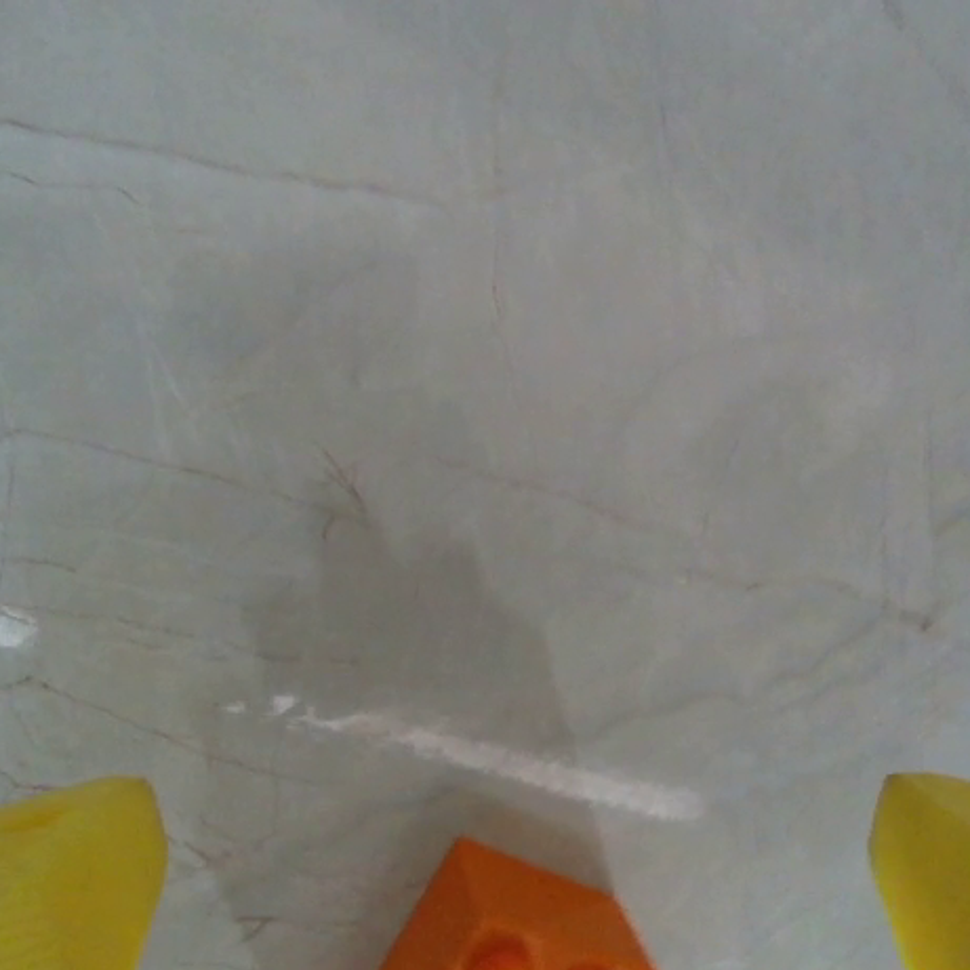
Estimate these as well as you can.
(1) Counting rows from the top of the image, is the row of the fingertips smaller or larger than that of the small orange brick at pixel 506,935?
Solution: Smaller.
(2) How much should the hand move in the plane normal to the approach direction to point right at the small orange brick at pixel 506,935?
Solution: 0.1 inches left / 1.2 inches down.
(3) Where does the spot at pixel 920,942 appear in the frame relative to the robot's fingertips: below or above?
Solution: Below.
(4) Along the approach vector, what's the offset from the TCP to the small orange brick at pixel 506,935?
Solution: About 0.3 inches.
